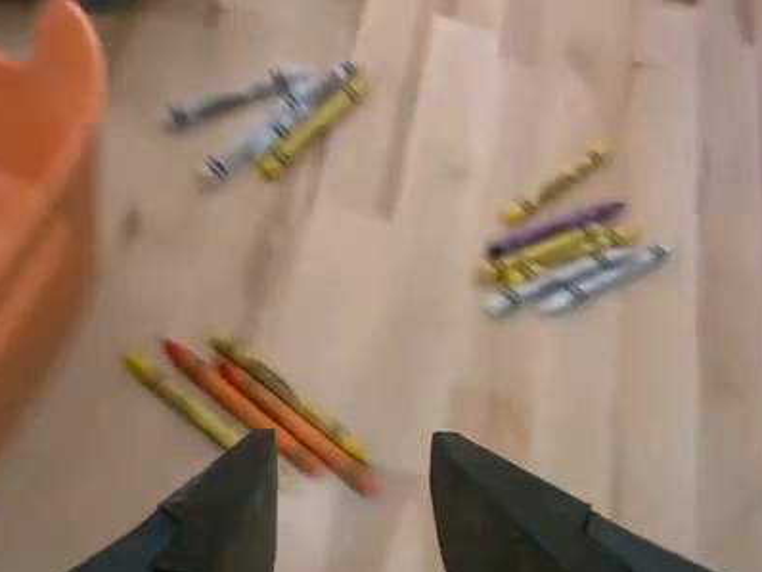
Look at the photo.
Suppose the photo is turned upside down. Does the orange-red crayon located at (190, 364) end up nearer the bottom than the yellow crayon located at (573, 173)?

no

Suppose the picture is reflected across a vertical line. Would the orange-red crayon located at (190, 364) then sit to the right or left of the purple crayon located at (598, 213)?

right

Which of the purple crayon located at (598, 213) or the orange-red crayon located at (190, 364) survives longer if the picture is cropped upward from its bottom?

the purple crayon

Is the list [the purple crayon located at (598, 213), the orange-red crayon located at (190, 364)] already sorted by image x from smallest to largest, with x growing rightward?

no

